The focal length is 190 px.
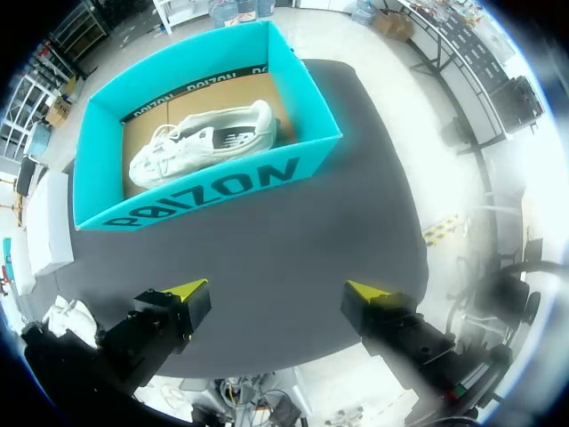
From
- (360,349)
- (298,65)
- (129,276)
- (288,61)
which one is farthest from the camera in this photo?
(360,349)

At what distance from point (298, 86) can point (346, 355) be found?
155.8 cm

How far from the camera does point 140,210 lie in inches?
8.25

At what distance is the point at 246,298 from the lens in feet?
1.044

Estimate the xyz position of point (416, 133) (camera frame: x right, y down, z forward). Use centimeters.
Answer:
(121.2, -70.9, 121.1)

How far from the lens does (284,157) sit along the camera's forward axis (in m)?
0.205

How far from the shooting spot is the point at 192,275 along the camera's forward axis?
317 mm

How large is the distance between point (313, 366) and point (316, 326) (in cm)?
113.9

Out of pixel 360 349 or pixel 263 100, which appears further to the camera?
pixel 360 349

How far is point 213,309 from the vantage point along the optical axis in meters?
0.313

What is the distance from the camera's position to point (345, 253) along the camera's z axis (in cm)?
33.2

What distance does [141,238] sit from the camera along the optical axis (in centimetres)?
31.6

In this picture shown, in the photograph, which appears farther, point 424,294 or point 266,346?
point 424,294

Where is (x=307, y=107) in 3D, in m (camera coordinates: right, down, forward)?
(0.040, -0.153, 0.235)

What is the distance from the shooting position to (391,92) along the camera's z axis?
4.050 feet

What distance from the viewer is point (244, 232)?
32.7cm

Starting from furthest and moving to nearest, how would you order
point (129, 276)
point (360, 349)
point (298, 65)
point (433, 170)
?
1. point (433, 170)
2. point (360, 349)
3. point (129, 276)
4. point (298, 65)

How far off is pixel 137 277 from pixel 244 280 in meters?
0.249

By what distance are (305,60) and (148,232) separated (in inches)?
21.75

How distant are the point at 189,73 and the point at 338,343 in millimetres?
655

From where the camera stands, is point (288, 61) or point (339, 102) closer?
point (288, 61)

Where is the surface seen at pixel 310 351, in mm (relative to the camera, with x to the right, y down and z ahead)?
(67, 289, 315)

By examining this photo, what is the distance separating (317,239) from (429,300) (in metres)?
1.627
